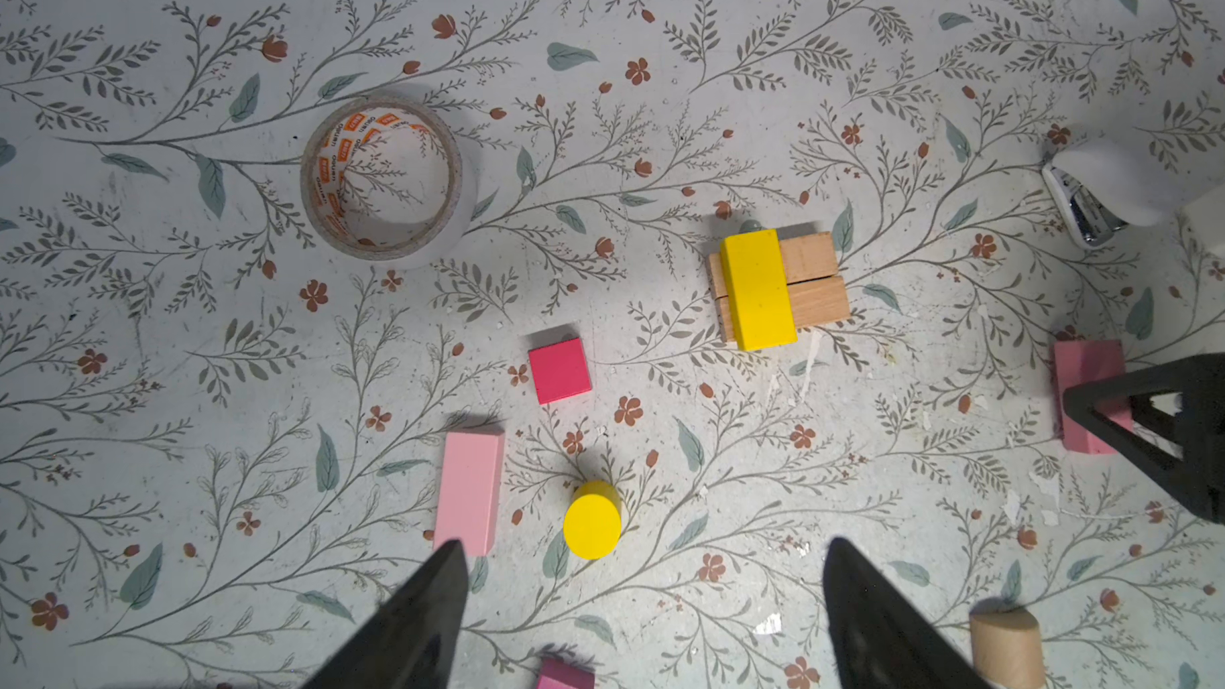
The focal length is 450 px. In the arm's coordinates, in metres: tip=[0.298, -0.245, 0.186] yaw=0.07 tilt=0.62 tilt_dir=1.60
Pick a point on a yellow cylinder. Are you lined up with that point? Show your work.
Yellow cylinder: at (592, 521)
Where the gripper would land, going straight down: (631, 448)
Offset right in the picture ~ -0.020 m
Offset up in the picture ~ -0.030 m
Picture right, in the arm's axes = (cos(yaw), sin(yaw)) = (cos(0.07), sin(0.07)) = (0.998, 0.070)
Picture up, in the arm's axes = (-sin(yaw), cos(yaw)) = (-0.070, 0.998)
Move = offset right * picture right + offset up * picture up = -0.020 * (0.998, 0.070) + (-0.030) * (-0.070, 0.998) = (-0.018, -0.031) m
Goal = tip + move = (0.298, -0.245) + (-0.018, -0.031) = (0.280, -0.276) m
Length of the move = sqrt((-0.018)**2 + (-0.031)**2) = 0.036 m
Lined up (within 0.02 m)? 0.036 >= 0.02, so no
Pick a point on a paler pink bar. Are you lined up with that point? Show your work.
Paler pink bar: at (476, 451)
Where the gripper would land, going straight down: (631, 448)
Offset right in the picture ~ -0.085 m
Offset up in the picture ~ 0.001 m
Picture right, in the arm's axes = (cos(yaw), sin(yaw)) = (cos(0.07), sin(0.07)) = (0.998, 0.070)
Picture up, in the arm's axes = (-sin(yaw), cos(yaw)) = (-0.070, 0.998)
Move = offset right * picture right + offset up * picture up = -0.085 * (0.998, 0.070) + 0.001 * (-0.070, 0.998) = (-0.085, -0.005) m
Goal = tip + move = (0.298, -0.245) + (-0.085, -0.005) = (0.213, -0.250) m
Length of the move = sqrt((-0.085)**2 + (-0.005)**2) = 0.085 m
Lined up (within 0.02 m)? 0.085 >= 0.02, so no
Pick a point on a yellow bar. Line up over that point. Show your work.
Yellow bar: at (748, 253)
Where the gripper would land, going straight down: (631, 448)
Offset right in the picture ~ 0.065 m
Offset up in the picture ~ 0.102 m
Picture right, in the arm's axes = (cos(yaw), sin(yaw)) = (cos(0.07), sin(0.07)) = (0.998, 0.070)
Picture up, in the arm's axes = (-sin(yaw), cos(yaw)) = (-0.070, 0.998)
Move = offset right * picture right + offset up * picture up = 0.065 * (0.998, 0.070) + 0.102 * (-0.070, 0.998) = (0.058, 0.106) m
Goal = tip + move = (0.298, -0.245) + (0.058, 0.106) = (0.356, -0.139) m
Length of the move = sqrt(0.058**2 + 0.106**2) = 0.121 m
Lined up already (within 0.02 m)? 0.121 >= 0.02, so no
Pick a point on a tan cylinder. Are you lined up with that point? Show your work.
Tan cylinder: at (1008, 633)
Where the gripper would land, going straight down: (631, 448)
Offset right in the picture ~ 0.206 m
Offset up in the picture ~ -0.094 m
Picture right, in the arm's axes = (cos(yaw), sin(yaw)) = (cos(0.07), sin(0.07)) = (0.998, 0.070)
Picture up, in the arm's axes = (-sin(yaw), cos(yaw)) = (-0.070, 0.998)
Move = offset right * picture right + offset up * picture up = 0.206 * (0.998, 0.070) + (-0.094) * (-0.070, 0.998) = (0.212, -0.079) m
Goal = tip + move = (0.298, -0.245) + (0.212, -0.079) = (0.510, -0.324) m
Length of the move = sqrt(0.212**2 + (-0.079)**2) = 0.226 m
Lined up (within 0.02 m)? 0.226 >= 0.02, so no
